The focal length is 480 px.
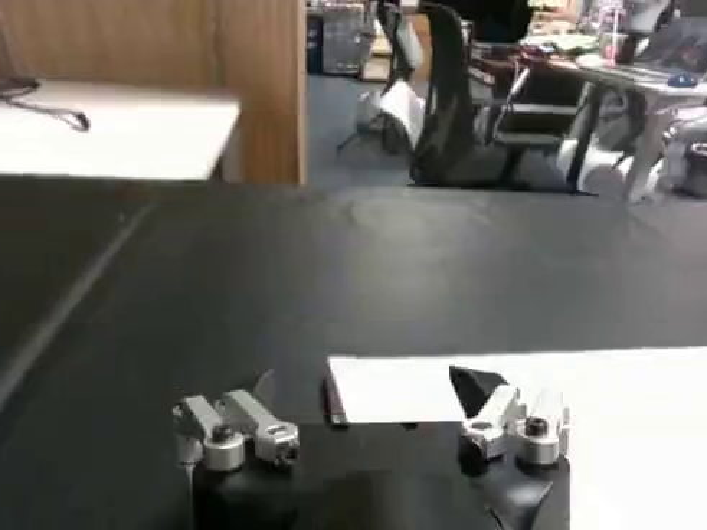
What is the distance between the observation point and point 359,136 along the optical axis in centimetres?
390.4

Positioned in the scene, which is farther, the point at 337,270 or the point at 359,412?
the point at 337,270

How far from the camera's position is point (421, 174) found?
5.893ft

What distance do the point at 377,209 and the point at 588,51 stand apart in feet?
6.732

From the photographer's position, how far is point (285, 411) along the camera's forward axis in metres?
0.281

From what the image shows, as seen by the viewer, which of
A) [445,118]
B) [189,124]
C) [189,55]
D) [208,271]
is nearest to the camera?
[208,271]

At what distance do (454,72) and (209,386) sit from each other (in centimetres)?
152.6

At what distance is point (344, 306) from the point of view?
376 mm

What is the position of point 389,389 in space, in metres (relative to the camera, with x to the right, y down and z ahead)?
(0.022, 0.078, 0.298)

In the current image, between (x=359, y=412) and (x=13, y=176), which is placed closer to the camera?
(x=359, y=412)

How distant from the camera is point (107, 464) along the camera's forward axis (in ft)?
0.791

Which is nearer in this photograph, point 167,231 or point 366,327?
point 366,327

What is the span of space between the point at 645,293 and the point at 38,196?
620 mm

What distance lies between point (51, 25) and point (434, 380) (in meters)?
1.326

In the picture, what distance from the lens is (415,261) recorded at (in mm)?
444

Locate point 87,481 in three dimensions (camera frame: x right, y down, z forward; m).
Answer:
(-0.133, 0.108, 0.232)

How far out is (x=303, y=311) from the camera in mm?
364

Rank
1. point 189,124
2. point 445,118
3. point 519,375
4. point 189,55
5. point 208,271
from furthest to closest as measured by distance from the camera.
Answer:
point 445,118
point 189,55
point 189,124
point 208,271
point 519,375

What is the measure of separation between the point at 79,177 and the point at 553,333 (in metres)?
0.546

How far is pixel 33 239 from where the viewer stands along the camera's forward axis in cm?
43.1

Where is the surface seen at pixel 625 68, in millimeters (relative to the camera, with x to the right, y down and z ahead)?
(1057, -764, 1859)

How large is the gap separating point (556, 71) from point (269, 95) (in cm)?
148.5

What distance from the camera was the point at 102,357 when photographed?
30.6 cm
